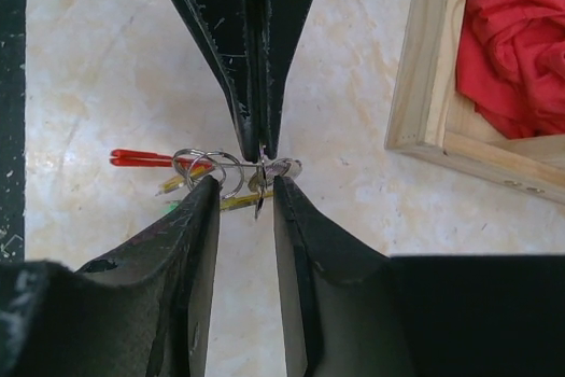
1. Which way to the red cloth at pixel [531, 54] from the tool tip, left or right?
right
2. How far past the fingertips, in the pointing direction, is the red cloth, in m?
0.173
